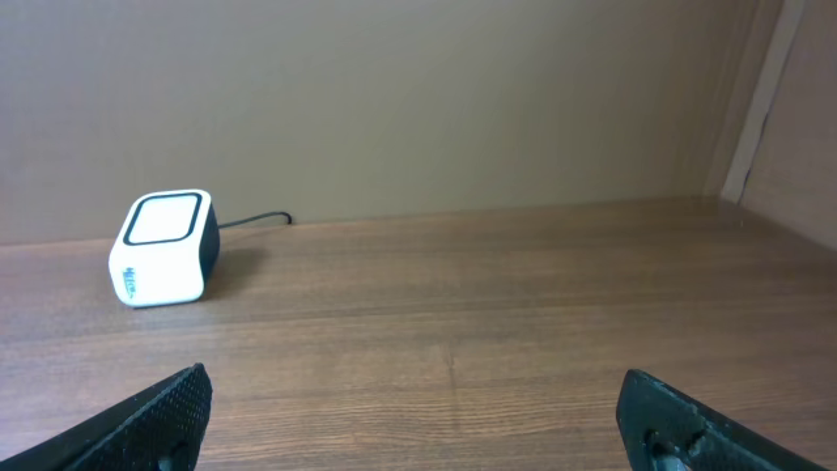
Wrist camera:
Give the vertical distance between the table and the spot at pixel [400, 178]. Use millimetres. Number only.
58
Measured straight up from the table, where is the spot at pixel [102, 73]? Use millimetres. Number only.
219
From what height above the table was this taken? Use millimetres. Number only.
258
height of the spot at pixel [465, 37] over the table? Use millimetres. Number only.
240
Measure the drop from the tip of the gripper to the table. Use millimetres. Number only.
185
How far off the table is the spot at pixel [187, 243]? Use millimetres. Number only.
62
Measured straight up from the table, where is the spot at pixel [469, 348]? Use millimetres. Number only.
0
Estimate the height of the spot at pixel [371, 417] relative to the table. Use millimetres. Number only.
0
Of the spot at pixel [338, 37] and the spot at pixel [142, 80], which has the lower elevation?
spot at pixel [142, 80]
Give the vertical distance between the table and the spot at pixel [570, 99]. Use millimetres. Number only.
157
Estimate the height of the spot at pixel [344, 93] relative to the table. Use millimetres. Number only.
180
